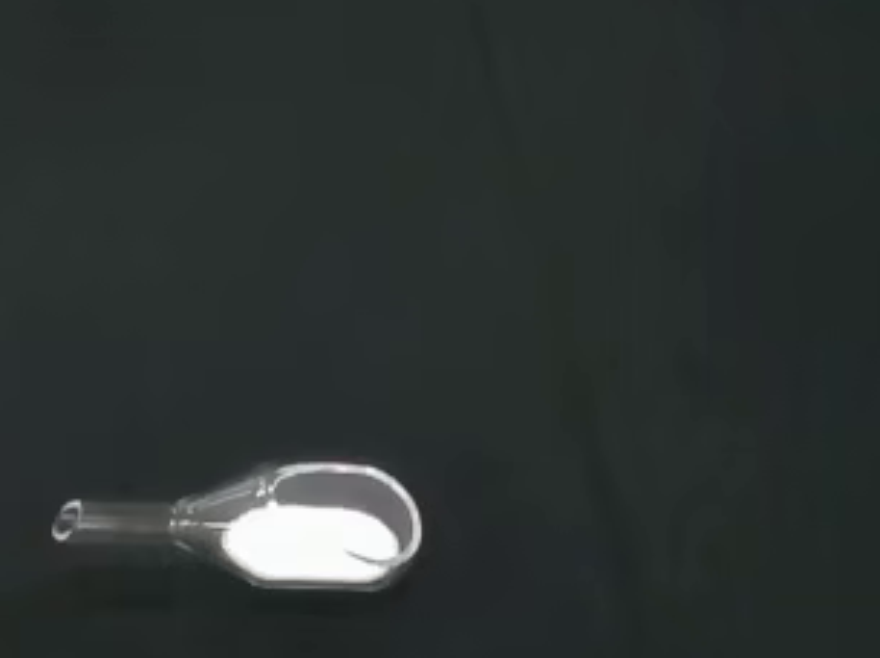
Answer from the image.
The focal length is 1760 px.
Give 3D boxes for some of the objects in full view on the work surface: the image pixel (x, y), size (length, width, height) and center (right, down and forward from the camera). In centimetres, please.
1. clear glass scoop: [321, 526], [10.6, 2.9, 1.9], [-6.1, 5.7, 52.5] cm

